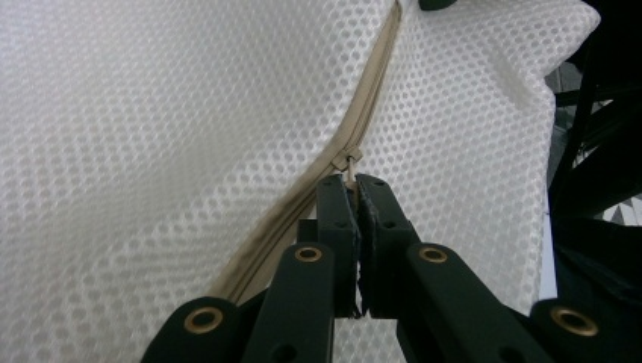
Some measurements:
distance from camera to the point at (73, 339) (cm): 9.8
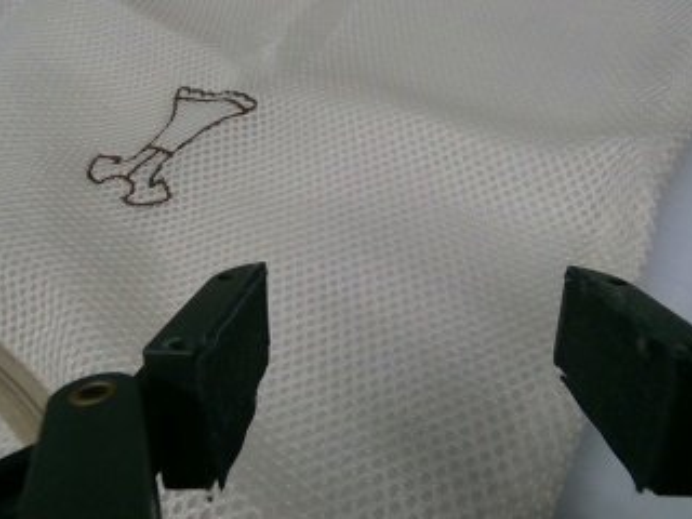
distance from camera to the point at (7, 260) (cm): 18.2
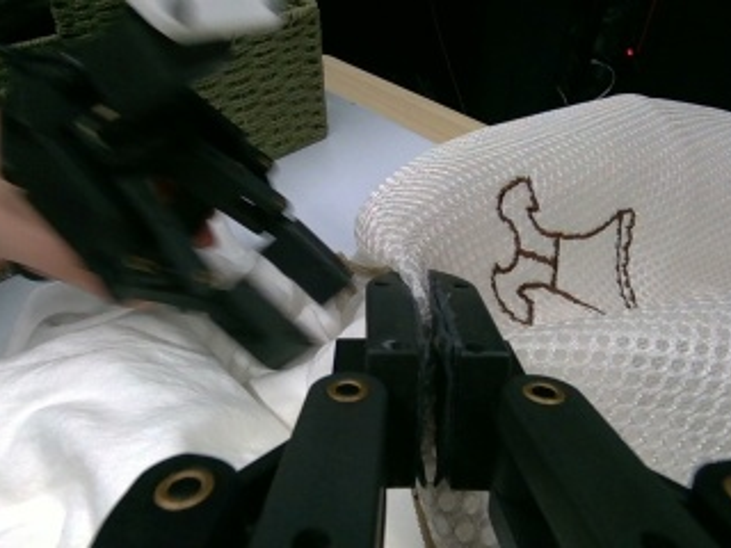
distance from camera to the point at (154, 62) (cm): 14.7
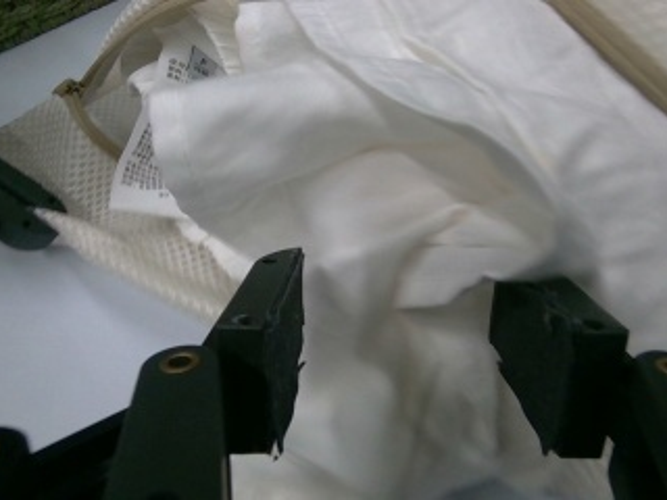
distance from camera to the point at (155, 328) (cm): 19.8
